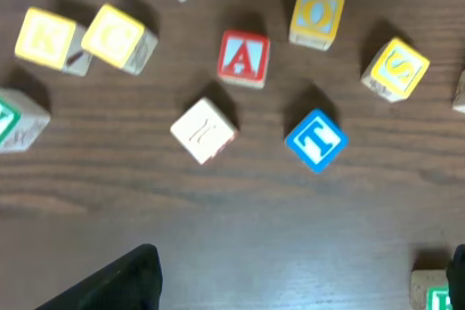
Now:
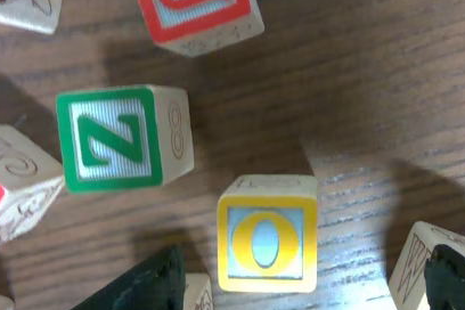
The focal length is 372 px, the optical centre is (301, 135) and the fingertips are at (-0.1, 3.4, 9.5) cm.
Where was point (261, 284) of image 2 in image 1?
[310, 32]
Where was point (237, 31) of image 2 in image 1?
out of view
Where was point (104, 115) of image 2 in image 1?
out of view
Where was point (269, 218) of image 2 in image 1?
[321, 2]
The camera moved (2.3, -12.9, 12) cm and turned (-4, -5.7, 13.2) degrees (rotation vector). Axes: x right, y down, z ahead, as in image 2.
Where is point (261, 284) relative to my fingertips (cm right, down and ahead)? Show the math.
Same point in image 1: (310, 32)
Lens distortion: small
Corrected for the turn = (310, 32) rotated by (4, 5.7, -13.2) degrees = (320, 0)
Parallax in y = 0 - 284 = -284 px
Pixels from centre = 0 - 135 = -135 px
Depth = (focal length * move down - pixels from centre * move ahead) / parallax = (372 * (-12.9) - (-135) * 12) / (-284) = (-4798.8 - (-1620)) / (-284) = -3178.8 / (-284) = 11.2 cm
Right of the camera = (x - centre x) * depth / focal length = (261 - 301) * 11.2 / 372 = -1.2 cm
Down from the camera = (y - centre y) * depth / focal length = (284 - 135) * 11.2 / 372 = 4.5 cm
From the fingertips = (right, down, depth) - fingertips = (-1.2, 4.5, 11.2) - (-0.1, 3.4, 9.5) = (-1.1, 1.1, 1.7) cm
Would the fingertips close on that exact spot? maybe
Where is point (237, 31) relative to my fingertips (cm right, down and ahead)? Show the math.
Same point in image 1: out of view, so can't triangulate
Depth ~ 11.7 cm
Right of the camera = (x - centre x) * depth / focal length = (237 - 301) * 11.7 / 372 = -2.0 cm
Down from the camera = (y - centre y) * depth / focal length = (31 - 135) * 11.7 / 372 = -3.3 cm
From the fingertips = (right, down, depth) - fingertips = (-2.0, -3.3, 11.7) - (-0.1, 3.4, 9.5) = (-1.9, -6.7, 2.2) cm
Would the fingertips close on that exact spot? no
